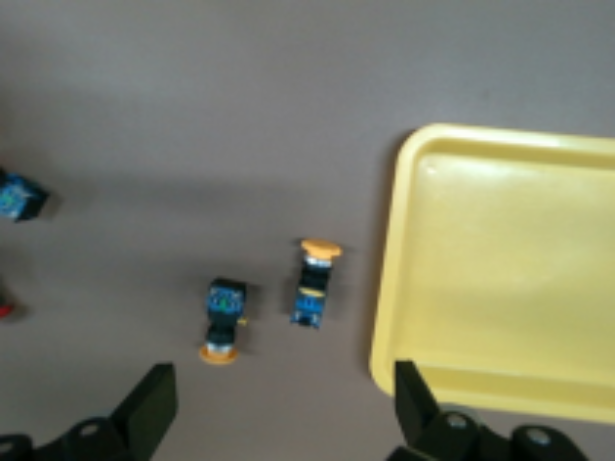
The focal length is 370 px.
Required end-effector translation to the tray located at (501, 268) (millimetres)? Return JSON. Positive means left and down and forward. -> {"left_mm": -202, "down_mm": 0, "forward_mm": 202}
